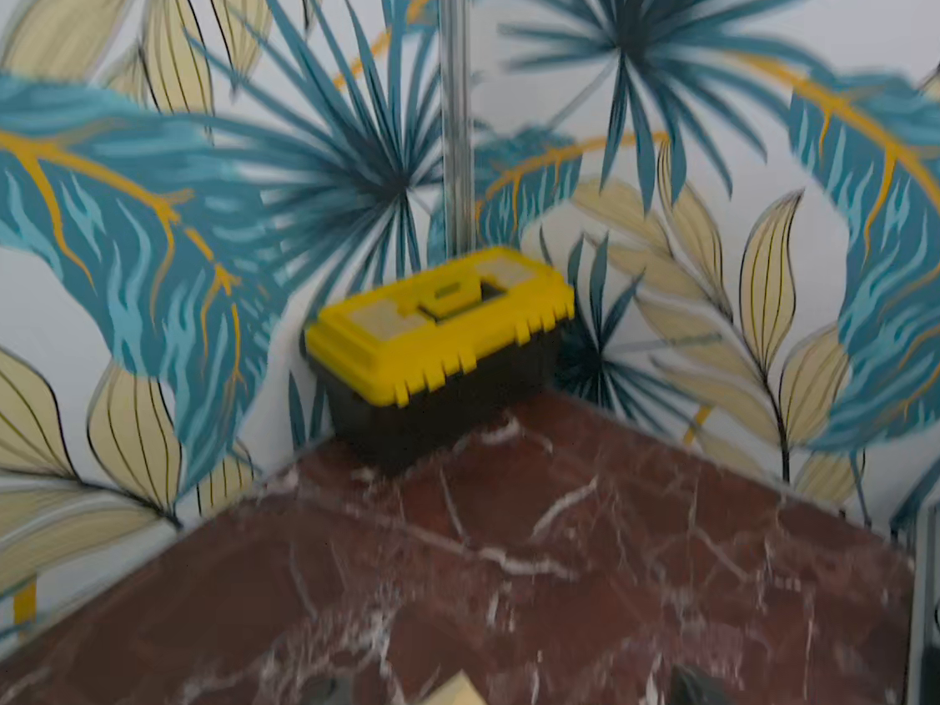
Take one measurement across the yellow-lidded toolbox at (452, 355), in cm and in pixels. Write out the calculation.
True span ≈ 20.9 cm
Opposite edges: (422, 273), (478, 423)
Span in pixels = √((478 - 422)² + (423 - 273)²) = 160 px
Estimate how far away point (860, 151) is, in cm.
59.9
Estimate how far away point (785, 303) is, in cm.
70.9
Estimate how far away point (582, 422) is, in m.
0.845
